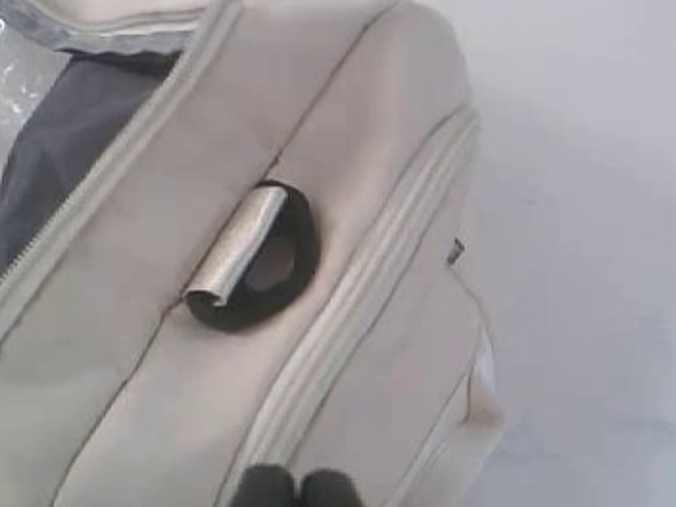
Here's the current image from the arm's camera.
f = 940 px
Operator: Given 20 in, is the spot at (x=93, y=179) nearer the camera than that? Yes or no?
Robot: yes
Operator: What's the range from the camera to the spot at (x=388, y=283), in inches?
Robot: 10.9
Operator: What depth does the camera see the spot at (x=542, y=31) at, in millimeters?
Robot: 590
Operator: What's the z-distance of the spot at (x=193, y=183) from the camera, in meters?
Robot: 0.264
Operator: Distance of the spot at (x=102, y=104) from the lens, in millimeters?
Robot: 315
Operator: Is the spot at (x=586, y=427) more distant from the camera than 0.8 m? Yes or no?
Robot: no
